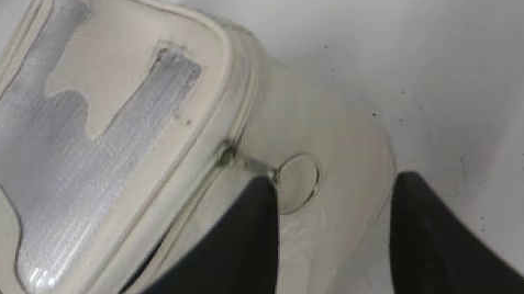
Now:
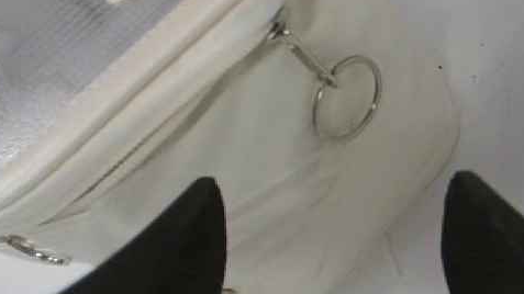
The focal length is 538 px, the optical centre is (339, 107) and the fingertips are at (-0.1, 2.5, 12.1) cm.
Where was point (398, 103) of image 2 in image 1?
[341, 167]
